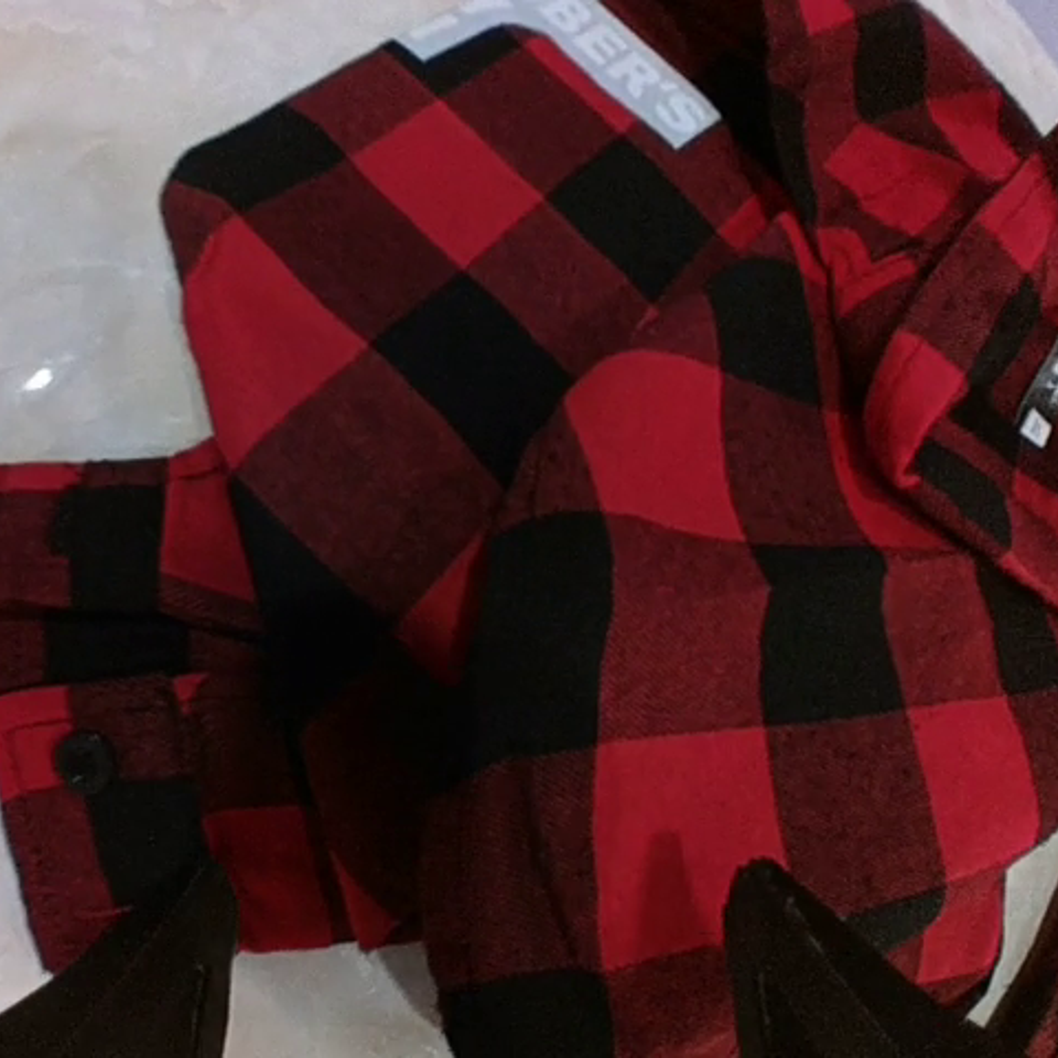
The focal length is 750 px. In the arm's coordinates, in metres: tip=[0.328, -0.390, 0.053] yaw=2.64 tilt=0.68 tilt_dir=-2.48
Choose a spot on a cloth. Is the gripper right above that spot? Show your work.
Cloth: pixel (490, 616)
Where the gripper would land: (442, 870)
Gap right in the picture ≈ 0.007 m
Gap up in the picture ≈ 0.041 m
Picture right, in the arm's axes = (cos(yaw), sin(yaw)) = (cos(2.64), sin(2.64)) = (-0.877, 0.481)
Picture up, in the arm's axes = (-sin(yaw), cos(yaw)) = (-0.481, -0.877)
Move = gap right × picture right + gap up × picture up = 0.007 × (-0.877, 0.481) + 0.041 × (-0.481, -0.877) = (-0.026, -0.033) m
New position = tip + move = (0.328, -0.390) + (-0.026, -0.033) = (0.302, -0.423) m
Length of the move = √((-0.026)² + (-0.033)²) = 0.042 m
Lined up (within 0.02 m)? 0.042 ≥ 0.02, so no
